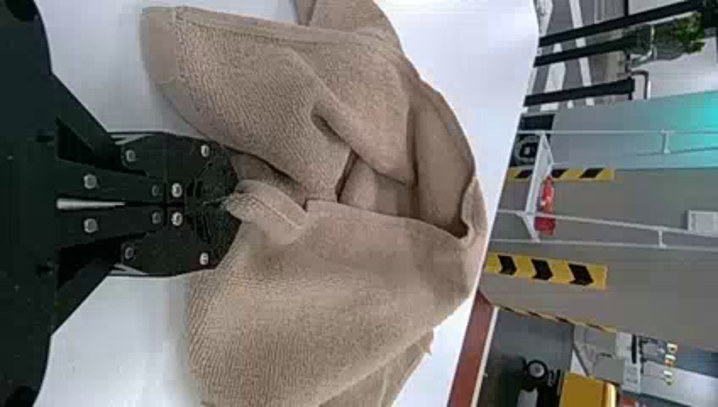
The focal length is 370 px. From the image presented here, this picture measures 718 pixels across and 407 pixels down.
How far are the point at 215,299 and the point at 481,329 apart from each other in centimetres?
278.2

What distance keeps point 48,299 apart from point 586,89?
7.406ft

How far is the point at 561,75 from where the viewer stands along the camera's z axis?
4.34 meters

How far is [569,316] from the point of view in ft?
7.83

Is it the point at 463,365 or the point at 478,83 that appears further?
the point at 463,365

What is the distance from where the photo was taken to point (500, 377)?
3.05m

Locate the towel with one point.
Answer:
[339,280]

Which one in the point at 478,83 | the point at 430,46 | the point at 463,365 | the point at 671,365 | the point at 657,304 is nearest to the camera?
the point at 430,46

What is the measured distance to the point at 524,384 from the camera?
11.838 ft

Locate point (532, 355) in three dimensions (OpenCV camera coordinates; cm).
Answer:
(175.5, 159.9, 381.4)

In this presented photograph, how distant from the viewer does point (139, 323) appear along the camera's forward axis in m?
0.19

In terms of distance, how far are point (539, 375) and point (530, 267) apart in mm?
2072

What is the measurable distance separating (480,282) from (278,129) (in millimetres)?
2461

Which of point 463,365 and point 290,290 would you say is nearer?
point 290,290

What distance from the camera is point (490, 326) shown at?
2.83 meters

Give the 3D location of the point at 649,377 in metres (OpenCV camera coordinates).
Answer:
(7.841, 4.822, 10.037)

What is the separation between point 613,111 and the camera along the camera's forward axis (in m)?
2.40

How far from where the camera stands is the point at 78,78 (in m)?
0.17
